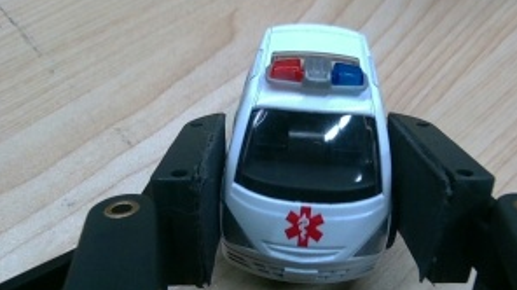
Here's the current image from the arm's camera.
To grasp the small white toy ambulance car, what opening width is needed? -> Maybe 37 mm.
